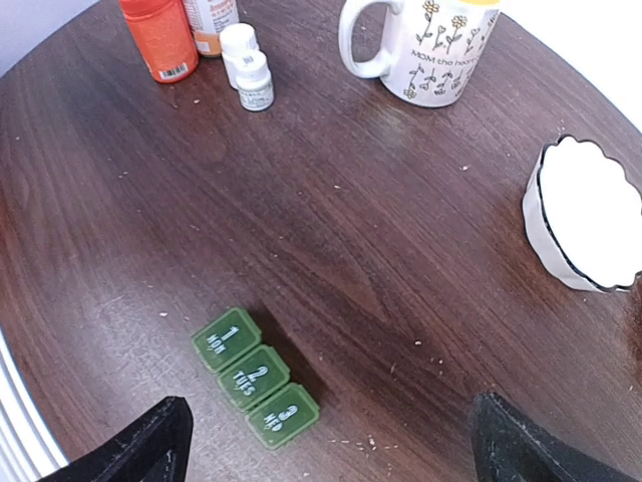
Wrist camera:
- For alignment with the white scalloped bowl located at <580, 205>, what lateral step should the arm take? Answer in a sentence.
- The arm's lateral step to align the jaws with the white scalloped bowl located at <580, 205> is 23.3 cm to the right.
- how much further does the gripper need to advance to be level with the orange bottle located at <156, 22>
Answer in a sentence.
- Along where the gripper points, the separation between its tips and the orange bottle located at <156, 22> is 21.9 cm.
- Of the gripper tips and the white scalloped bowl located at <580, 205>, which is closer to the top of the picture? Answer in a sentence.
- The white scalloped bowl located at <580, 205> is nearer the top of the picture than the gripper tips.
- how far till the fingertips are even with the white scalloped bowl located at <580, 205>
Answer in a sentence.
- Along where the gripper points, the separation between its tips and the white scalloped bowl located at <580, 205> is 18.2 cm.
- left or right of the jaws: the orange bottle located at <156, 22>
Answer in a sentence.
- With respect to the fingers, the orange bottle located at <156, 22> is located on the left.
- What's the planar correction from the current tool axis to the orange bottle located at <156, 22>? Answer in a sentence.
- It's 14.7 cm to the left and 16.6 cm up in the gripper's frame.
